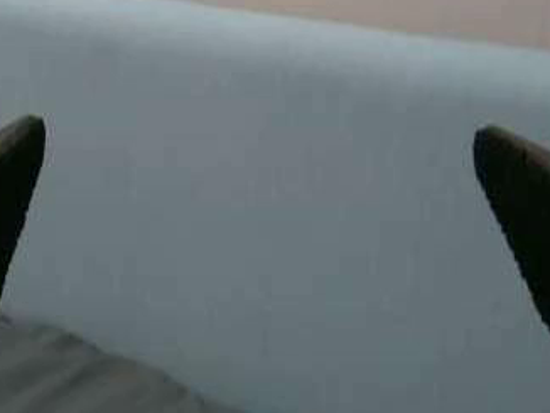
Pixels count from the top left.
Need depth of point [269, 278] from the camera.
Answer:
The camera is 70.1 cm from point [269, 278].
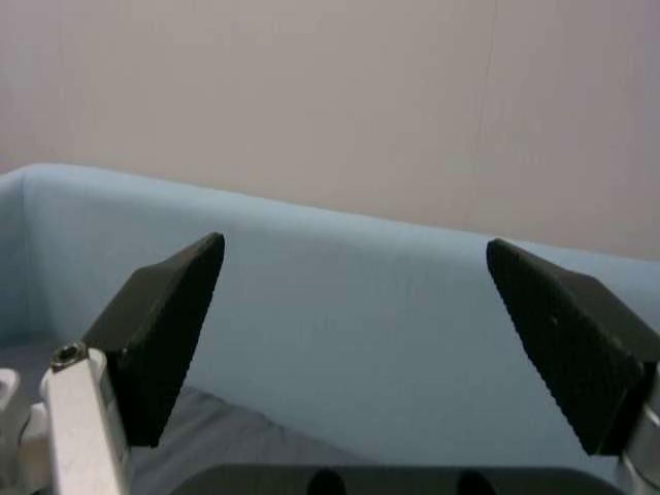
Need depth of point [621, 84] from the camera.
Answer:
The camera is 64.7 cm from point [621, 84].
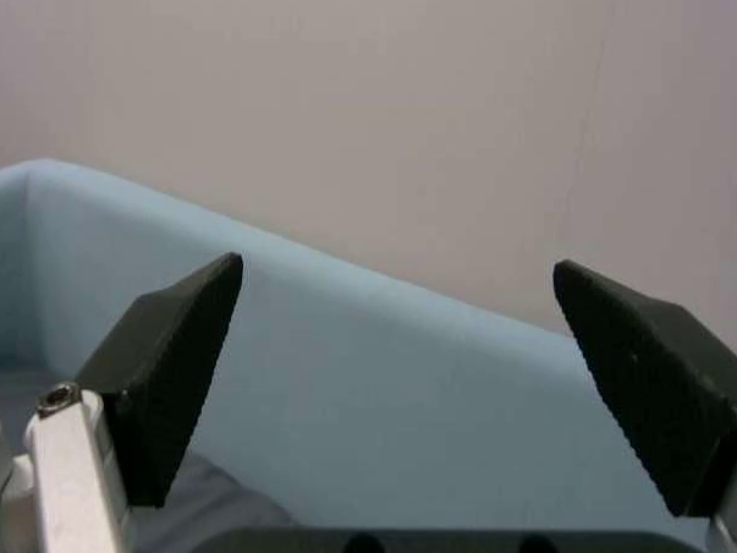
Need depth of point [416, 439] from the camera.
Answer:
The camera is 70.0 cm from point [416, 439].
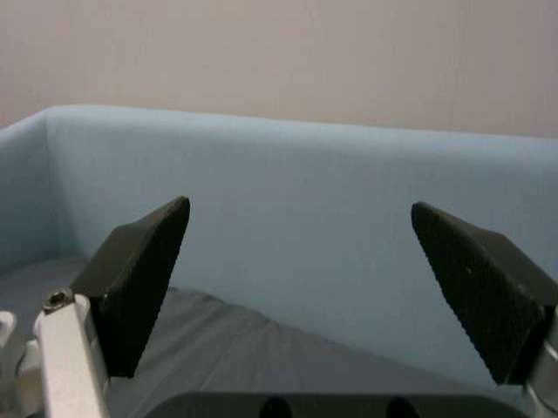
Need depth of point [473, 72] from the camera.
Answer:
The camera is 61.9 cm from point [473, 72].
